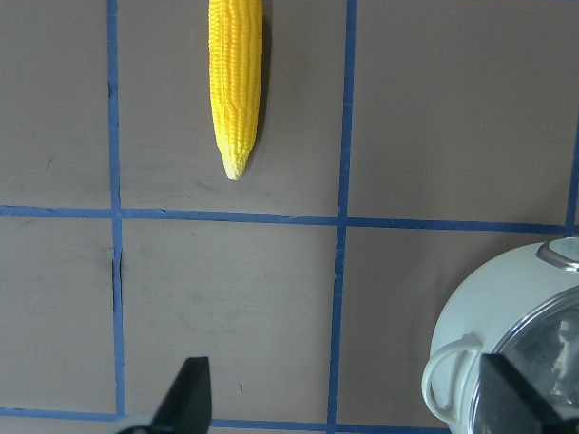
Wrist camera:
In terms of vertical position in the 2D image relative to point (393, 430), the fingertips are further up.
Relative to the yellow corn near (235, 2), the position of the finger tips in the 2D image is lower.
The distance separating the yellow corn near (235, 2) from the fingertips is 13.8 inches.
